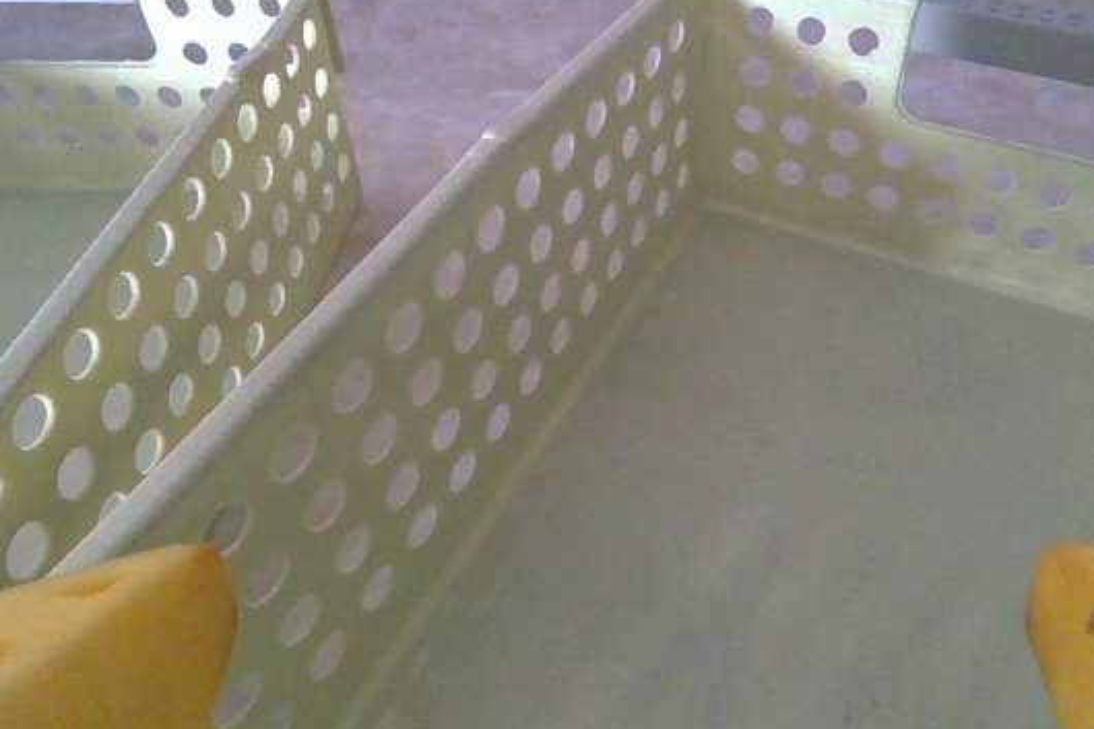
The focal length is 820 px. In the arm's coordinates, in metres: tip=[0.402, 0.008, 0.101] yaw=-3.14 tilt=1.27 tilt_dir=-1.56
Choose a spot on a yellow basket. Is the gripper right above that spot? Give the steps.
Yellow basket: pixel (793, 457)
Going straight down, the gripper lands: below the picture
Error right in the picture ≈ 0.038 m
Error up in the picture ≈ 0.074 m
Picture right, in the arm's axes = (cos(yaw), sin(yaw)) = (cos(-3.14), sin(-3.14)) = (-1.000, -0.002)
Picture up, in the arm's axes = (-sin(yaw), cos(yaw)) = (0.002, -1.000)
Move = error right * picture right + error up * picture up = 0.038 * (-1.000, -0.002) + 0.074 * (0.002, -1.000) = (-0.038, -0.074) m
Goal = tip + move = (0.402, 0.008) + (-0.038, -0.074) = (0.364, -0.066) m
Distance to move = sqrt((-0.038)^2 + (-0.074)^2) = 0.083 m
Lined up (within 0.02 m)? 0.083 >= 0.02, so no
